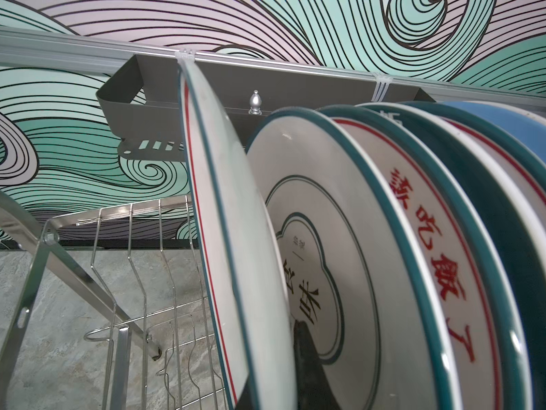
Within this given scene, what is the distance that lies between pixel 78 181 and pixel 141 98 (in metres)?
0.261

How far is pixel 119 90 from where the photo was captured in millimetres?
256

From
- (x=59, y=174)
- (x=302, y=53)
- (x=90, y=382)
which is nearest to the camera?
(x=302, y=53)

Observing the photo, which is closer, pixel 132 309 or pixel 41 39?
pixel 41 39

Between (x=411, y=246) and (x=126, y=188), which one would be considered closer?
(x=411, y=246)

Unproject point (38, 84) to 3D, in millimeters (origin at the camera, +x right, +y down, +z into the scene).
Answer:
(-332, -161, 344)

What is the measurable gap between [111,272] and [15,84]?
34.0 cm

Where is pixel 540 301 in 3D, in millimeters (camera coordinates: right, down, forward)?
(78, 26, 63)

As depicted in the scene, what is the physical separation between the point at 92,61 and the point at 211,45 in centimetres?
15.3

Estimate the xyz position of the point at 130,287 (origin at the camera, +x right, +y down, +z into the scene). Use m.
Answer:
(-0.293, 0.160, 0.495)

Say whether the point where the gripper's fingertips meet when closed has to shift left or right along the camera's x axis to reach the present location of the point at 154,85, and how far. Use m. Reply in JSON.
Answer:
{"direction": "left", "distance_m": 0.163}

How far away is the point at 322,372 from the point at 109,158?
50.2cm

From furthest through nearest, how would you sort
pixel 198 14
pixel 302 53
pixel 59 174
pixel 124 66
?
pixel 59 174 → pixel 302 53 → pixel 198 14 → pixel 124 66

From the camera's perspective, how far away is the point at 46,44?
0.302m

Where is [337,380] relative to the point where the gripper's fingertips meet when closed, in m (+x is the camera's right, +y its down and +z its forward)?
(0.027, 0.029, 0.015)

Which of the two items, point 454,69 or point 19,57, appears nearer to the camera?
point 19,57

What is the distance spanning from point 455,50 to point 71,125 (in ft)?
2.020

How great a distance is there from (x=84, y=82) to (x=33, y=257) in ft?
0.909

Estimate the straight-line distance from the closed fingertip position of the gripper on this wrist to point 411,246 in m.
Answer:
0.061

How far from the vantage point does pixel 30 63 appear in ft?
1.032

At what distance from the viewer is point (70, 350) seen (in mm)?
420

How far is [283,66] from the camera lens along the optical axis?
0.319 metres

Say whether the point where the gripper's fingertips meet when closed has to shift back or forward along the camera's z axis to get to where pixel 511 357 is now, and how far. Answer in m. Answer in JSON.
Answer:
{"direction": "back", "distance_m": 0.035}

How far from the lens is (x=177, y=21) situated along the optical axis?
0.299 metres

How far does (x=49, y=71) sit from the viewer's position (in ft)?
1.091

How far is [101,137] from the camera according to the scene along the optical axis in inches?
16.09

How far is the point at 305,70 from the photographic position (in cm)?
31.9
